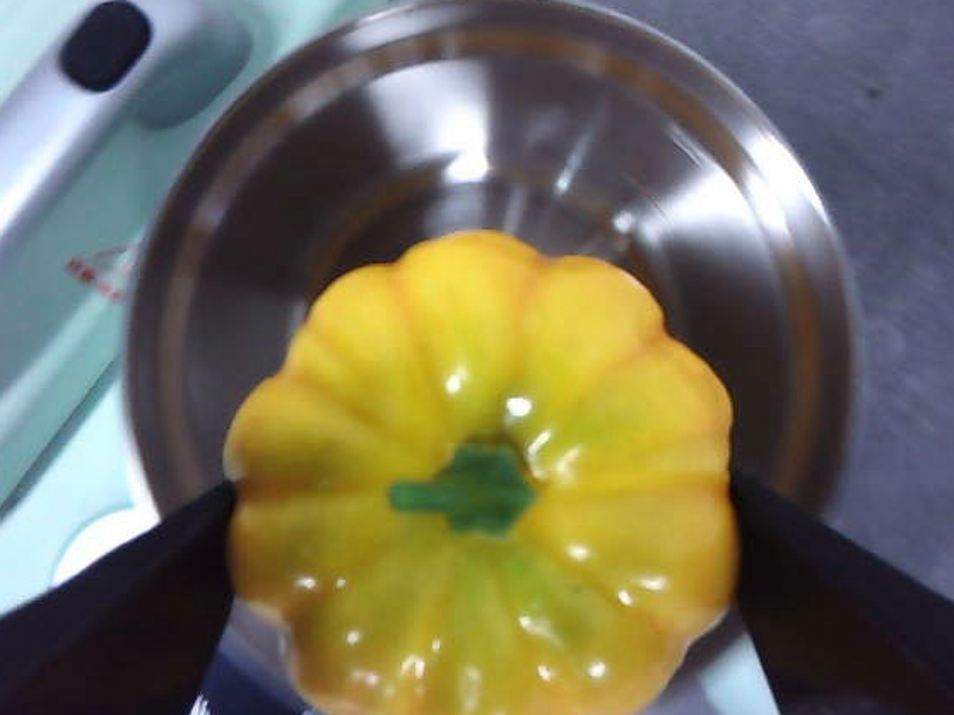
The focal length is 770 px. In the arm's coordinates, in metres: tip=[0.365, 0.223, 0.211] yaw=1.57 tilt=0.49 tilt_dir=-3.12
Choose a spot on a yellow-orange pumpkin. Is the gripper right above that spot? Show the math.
Yellow-orange pumpkin: pixel (484, 476)
Going straight down, the gripper lands at: (488, 502)
Gap right in the picture ≈ 0.000 m
Gap up in the picture ≈ 0.006 m
Picture right, in the arm's axes = (cos(yaw), sin(yaw)) = (cos(1.57), sin(1.57)) = (0.001, 1.000)
Picture up, in the arm's axes = (-sin(yaw), cos(yaw)) = (-1.000, 0.001)
Move = gap right * picture right + gap up * picture up = 0.000 * (0.001, 1.000) + 0.006 * (-1.000, 0.001) = (-0.006, 0.000) m
New position = tip + move = (0.365, 0.223) + (-0.006, 0.000) = (0.359, 0.223) m
Length of the move = sqrt((-0.006)^2 + 0.000^2) = 0.006 m
Lined up (within 0.02 m)? 0.006 < 0.02, so yes
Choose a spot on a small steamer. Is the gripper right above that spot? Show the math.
Small steamer: pixel (486, 218)
Going straight down, the gripper lands at: (488, 502)
Gap right in the picture ≈ -0.001 m
Gap up in the picture ≈ 0.065 m
Picture right, in the arm's axes = (cos(yaw), sin(yaw)) = (cos(1.57), sin(1.57)) = (0.001, 1.000)
Picture up, in the arm's axes = (-sin(yaw), cos(yaw)) = (-1.000, 0.001)
Move = gap right * picture right + gap up * picture up = -0.001 * (0.001, 1.000) + 0.065 * (-1.000, 0.001) = (-0.065, -0.001) m
New position = tip + move = (0.365, 0.223) + (-0.065, -0.001) = (0.300, 0.222) m
Length of the move = sqrt((-0.065)^2 + (-0.001)^2) = 0.065 m
Lined up (within 0.02 m)? 0.065 >= 0.02, so no
